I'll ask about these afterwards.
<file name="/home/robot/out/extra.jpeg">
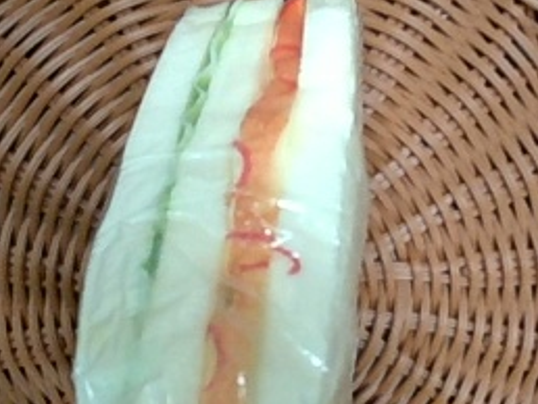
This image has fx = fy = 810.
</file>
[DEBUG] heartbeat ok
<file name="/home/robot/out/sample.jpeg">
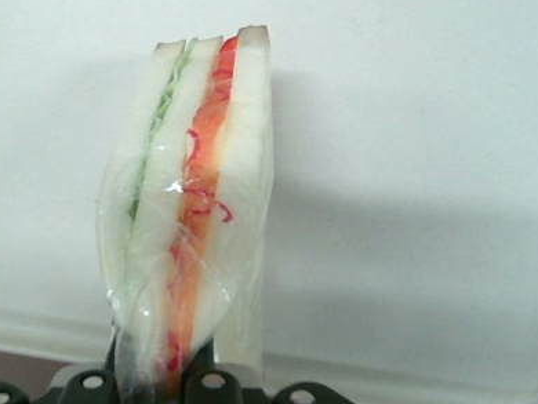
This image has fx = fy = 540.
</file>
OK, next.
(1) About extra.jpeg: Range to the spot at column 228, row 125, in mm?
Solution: 162 mm or so.
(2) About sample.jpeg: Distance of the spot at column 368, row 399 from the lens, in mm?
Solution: It's roughly 311 mm from the lens.
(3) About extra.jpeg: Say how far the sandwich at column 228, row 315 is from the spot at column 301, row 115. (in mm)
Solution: It comes to 45 mm.
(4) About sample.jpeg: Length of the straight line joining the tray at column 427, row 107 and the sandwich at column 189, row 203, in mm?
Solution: ~182 mm
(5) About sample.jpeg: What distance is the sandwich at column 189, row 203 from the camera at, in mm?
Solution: The sandwich at column 189, row 203 sits about 131 mm away.
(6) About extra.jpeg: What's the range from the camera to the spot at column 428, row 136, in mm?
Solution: 232 mm.
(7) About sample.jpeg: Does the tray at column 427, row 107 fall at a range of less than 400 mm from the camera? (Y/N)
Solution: Y
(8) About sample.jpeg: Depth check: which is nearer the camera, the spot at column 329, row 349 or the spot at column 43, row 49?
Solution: That's the spot at column 43, row 49.
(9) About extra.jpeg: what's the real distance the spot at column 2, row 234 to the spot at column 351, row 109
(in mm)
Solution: They're about 121 mm apart.
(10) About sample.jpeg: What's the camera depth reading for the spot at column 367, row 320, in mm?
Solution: 301 mm from the camera.
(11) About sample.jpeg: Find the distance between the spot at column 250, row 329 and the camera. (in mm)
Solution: That's 161 mm.
